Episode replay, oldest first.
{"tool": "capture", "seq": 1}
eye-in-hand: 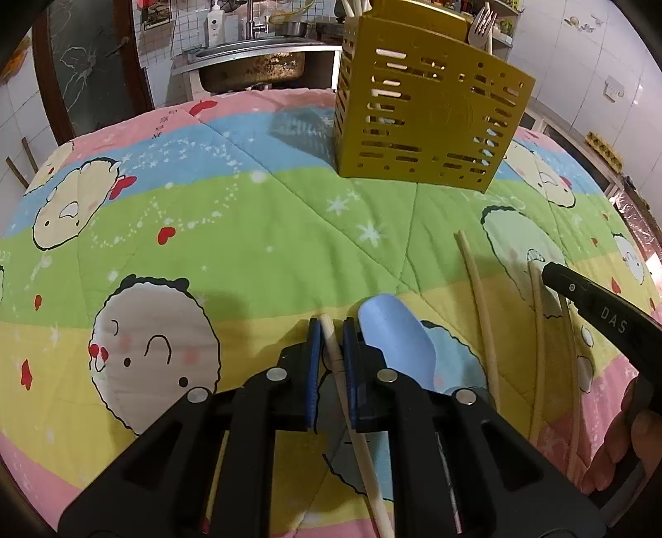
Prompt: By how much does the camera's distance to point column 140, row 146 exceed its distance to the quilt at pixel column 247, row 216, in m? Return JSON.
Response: {"value_m": 0.049}

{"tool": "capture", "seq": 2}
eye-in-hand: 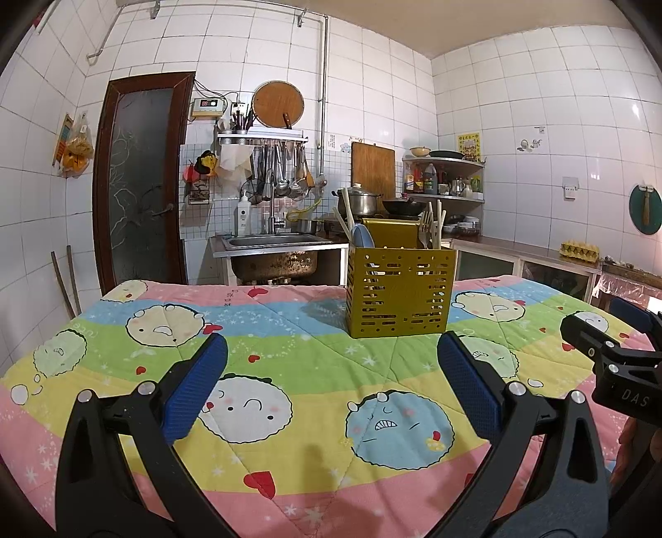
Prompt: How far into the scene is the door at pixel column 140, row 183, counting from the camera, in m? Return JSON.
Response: {"value_m": 1.205}

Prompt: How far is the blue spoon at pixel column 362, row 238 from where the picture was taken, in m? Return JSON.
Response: {"value_m": 0.373}

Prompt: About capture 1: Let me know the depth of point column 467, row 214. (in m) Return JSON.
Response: {"value_m": 0.185}

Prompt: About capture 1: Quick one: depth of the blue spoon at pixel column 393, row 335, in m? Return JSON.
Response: {"value_m": 0.116}

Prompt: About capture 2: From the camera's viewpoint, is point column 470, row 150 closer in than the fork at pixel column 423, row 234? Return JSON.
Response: {"value": false}

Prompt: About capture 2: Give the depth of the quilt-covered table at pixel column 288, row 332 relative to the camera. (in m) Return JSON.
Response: {"value_m": 0.356}

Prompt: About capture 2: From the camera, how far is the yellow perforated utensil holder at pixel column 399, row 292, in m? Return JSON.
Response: {"value_m": 0.347}

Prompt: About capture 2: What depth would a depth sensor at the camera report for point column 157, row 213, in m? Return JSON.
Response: {"value_m": 1.303}

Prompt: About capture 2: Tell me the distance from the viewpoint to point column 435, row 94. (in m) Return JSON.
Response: {"value_m": 2.162}

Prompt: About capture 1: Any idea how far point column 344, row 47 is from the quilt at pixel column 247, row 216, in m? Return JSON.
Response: {"value_m": 0.159}

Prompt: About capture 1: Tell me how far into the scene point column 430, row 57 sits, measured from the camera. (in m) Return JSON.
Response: {"value_m": 0.117}

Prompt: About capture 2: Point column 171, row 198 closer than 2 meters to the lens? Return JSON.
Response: {"value": true}

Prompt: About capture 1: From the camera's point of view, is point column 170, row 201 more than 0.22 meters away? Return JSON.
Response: {"value": false}

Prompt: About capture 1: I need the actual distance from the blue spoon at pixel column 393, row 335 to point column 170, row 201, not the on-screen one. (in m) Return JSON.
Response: {"value_m": 0.183}

